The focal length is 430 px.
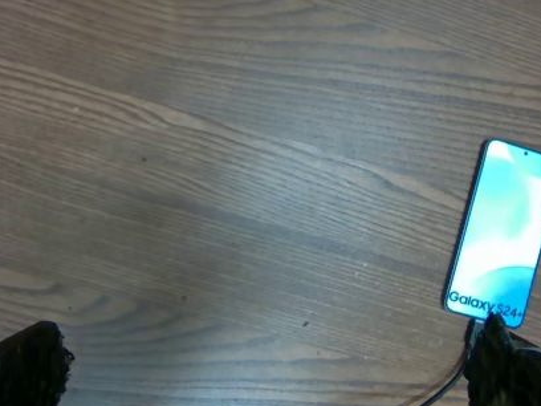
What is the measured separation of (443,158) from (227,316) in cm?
23.3

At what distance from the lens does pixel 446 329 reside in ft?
1.246

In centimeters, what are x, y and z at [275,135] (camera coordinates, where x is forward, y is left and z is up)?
(36.5, -0.4, 5.7)

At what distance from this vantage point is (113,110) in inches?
13.86

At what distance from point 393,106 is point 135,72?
0.724ft

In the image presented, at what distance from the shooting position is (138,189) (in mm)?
354

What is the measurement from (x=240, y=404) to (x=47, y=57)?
12.85 inches

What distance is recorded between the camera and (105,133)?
13.83 inches

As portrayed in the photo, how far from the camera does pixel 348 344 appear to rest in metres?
0.372

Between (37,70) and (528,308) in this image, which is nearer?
(37,70)

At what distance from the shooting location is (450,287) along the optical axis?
1.226 feet

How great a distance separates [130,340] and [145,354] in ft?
0.056

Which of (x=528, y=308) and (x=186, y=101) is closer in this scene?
(x=186, y=101)

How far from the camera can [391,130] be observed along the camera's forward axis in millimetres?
374

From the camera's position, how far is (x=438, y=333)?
379mm

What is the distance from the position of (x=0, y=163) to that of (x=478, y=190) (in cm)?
40.0

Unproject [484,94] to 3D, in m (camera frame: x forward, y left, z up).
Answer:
(0.382, -0.193, 0.097)

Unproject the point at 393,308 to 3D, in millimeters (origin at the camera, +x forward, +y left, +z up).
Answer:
(375, -107, -92)

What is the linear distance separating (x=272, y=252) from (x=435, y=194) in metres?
0.153

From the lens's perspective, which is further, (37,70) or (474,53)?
(474,53)

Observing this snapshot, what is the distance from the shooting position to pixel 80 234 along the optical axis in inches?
13.77
